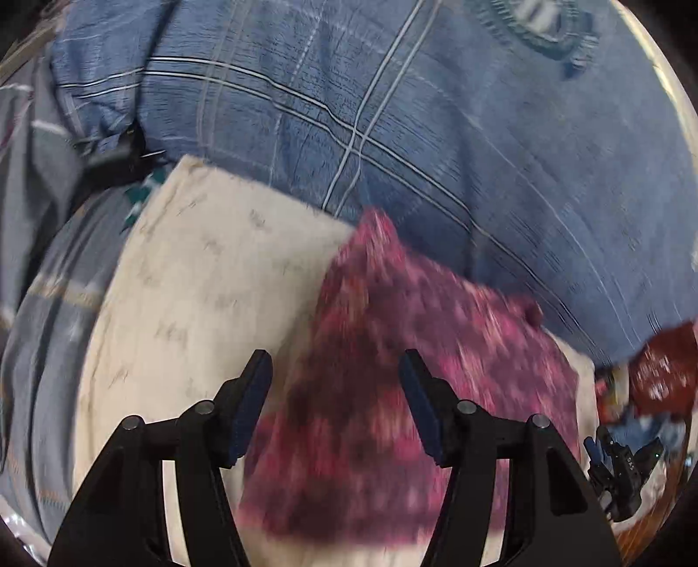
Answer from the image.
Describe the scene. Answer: A black gripper reaches over a patterned maroon and pink cloth lying on a cream surface. Blue denim-like fabric with pale stitching fills the top, and greyish-blue striped fabric is at the left. Other black mechanical parts show near the left and right edges.
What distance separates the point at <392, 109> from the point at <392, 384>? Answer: 18.6 centimetres.
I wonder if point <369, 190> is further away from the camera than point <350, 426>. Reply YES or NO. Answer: YES.
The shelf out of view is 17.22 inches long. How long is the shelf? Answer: The shelf is 17.22 inches long.
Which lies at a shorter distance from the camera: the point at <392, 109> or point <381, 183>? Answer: The point at <392, 109>.
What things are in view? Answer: In view are a maroon and pink cloth, blue denim-like fabric, greyish-blue striped fabric, a cream patterned surface, a shiny reddish-brown item and black gripper parts.
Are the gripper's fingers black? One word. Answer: Yes
